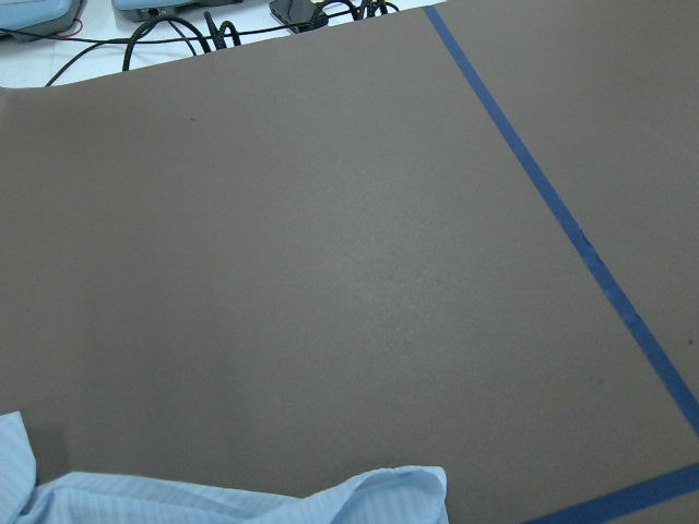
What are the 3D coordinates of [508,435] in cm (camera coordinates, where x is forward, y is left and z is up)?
(24.2, -7.6, -8.4)

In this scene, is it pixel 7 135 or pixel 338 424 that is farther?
pixel 7 135

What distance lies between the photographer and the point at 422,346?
0.270 m

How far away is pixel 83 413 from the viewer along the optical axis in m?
0.260

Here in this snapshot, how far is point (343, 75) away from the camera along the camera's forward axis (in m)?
0.401

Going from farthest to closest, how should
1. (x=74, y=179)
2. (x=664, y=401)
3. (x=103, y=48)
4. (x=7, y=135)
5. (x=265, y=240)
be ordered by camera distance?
(x=103, y=48) → (x=7, y=135) → (x=74, y=179) → (x=265, y=240) → (x=664, y=401)

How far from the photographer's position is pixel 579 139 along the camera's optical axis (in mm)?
348

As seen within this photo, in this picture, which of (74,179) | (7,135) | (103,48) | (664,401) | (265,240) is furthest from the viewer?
(103,48)

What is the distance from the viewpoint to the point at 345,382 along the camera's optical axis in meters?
0.261

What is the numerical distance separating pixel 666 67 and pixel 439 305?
278 millimetres

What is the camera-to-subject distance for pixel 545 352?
10.40 inches

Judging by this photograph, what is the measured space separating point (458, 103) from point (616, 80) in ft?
0.401

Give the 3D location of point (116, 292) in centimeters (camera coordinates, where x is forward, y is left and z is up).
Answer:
(30.0, 13.9, -1.9)

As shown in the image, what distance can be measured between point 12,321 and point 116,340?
0.067 m

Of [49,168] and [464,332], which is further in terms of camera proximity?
[49,168]

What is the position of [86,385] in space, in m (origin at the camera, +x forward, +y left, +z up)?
(0.268, 0.140, -0.067)

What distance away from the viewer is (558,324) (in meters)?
0.272

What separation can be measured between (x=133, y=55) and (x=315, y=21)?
22.3 cm

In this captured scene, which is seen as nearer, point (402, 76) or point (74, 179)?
point (74, 179)

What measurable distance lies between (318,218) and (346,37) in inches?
7.66

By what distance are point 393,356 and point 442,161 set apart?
14.7cm

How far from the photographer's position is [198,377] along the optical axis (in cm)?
26.7

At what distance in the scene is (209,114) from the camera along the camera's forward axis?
384 millimetres
